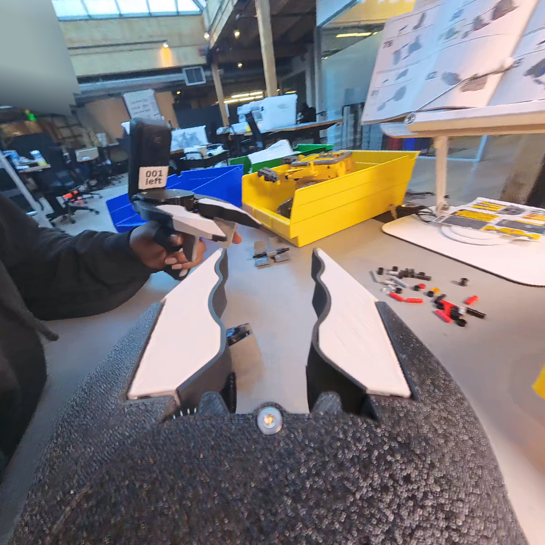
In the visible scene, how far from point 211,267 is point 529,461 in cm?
21.9

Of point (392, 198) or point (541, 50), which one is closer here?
point (541, 50)

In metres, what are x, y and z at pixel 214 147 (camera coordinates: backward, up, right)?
(-2.299, 1.260, -0.586)

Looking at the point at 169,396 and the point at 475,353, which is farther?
the point at 475,353

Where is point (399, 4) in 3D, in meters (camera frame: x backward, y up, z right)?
(-3.677, 4.306, 2.038)

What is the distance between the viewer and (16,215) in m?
0.300

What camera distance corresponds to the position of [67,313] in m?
0.327

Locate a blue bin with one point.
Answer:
(200,182)

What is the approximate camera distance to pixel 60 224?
11.689ft

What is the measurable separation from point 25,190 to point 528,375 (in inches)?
130.24

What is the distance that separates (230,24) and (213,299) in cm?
729.4

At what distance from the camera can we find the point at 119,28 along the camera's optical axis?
4.882 m

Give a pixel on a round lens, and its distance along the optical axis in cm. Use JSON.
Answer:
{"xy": [239, 334], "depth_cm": 21.2}

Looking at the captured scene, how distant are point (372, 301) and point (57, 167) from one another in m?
5.155

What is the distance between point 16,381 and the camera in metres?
0.213

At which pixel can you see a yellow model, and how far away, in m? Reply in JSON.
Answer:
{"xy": [318, 168], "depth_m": 0.411}

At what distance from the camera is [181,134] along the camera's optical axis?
8.442ft

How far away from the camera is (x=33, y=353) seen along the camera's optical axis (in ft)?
0.784

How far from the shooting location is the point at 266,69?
435.3 centimetres

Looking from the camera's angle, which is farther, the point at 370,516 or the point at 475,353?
the point at 475,353
